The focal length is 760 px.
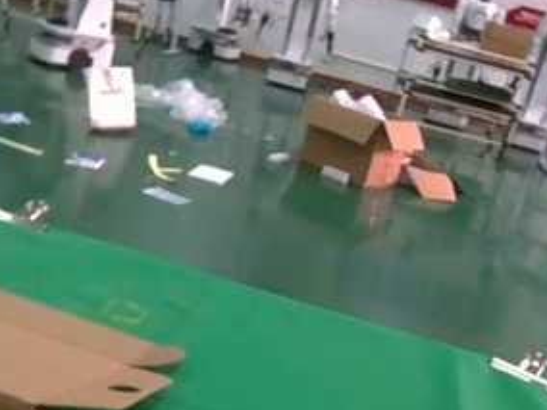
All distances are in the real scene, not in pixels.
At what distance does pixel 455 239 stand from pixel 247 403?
3.324m

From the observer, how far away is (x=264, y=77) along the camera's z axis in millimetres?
6307

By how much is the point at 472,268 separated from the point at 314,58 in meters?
3.264

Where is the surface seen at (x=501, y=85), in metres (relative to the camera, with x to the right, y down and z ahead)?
(1.769, -0.918, 5.882)

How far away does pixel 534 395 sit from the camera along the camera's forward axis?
0.731m

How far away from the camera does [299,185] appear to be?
406.0 cm

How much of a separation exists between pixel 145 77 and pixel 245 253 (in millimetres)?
2690

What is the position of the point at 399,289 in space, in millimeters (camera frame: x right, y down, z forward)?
(516, 348, 3059)

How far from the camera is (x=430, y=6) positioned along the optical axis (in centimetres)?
621.4

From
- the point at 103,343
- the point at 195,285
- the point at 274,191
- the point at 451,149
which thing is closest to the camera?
the point at 103,343

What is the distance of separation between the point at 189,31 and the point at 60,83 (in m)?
1.861

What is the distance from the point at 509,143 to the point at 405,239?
2716 mm

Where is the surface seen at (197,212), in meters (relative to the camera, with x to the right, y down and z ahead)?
(-0.332, 0.038, 3.351)

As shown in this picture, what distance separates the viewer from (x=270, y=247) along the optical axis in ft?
10.434

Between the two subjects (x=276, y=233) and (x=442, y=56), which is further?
(x=442, y=56)

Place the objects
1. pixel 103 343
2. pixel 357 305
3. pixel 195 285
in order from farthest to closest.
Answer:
pixel 357 305 > pixel 195 285 > pixel 103 343

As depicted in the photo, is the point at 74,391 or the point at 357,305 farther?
the point at 357,305

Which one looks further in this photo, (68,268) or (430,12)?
(430,12)

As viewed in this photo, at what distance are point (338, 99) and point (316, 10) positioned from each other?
5.843 feet

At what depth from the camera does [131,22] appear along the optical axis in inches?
248.16

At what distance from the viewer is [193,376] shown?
0.626 metres

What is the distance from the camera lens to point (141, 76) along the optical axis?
541.3 cm

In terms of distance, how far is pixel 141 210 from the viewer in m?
3.231
